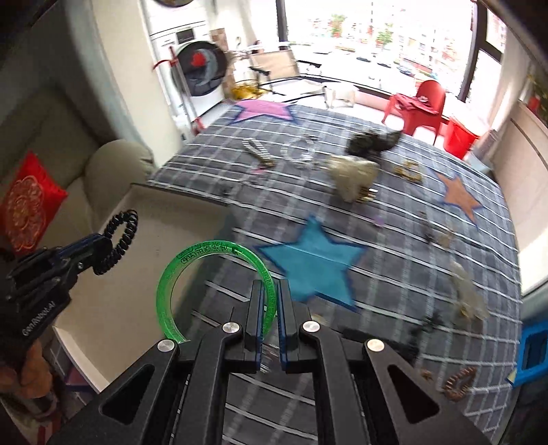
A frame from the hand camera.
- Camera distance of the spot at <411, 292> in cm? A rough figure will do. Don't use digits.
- twenty centimetres
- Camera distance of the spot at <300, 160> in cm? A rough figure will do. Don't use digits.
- thirty-three centimetres
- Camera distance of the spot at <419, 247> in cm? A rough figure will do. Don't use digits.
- twenty-three centimetres
